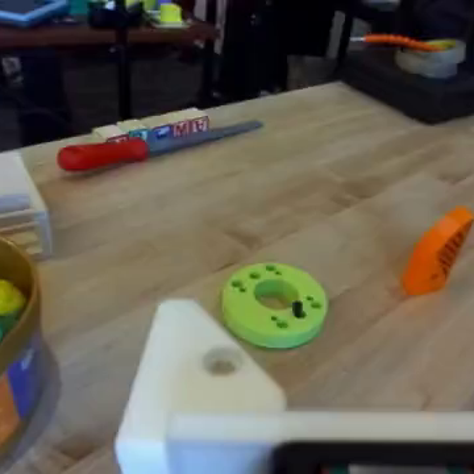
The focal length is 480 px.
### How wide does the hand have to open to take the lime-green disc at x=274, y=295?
8.5cm

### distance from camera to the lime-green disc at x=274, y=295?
41.9cm

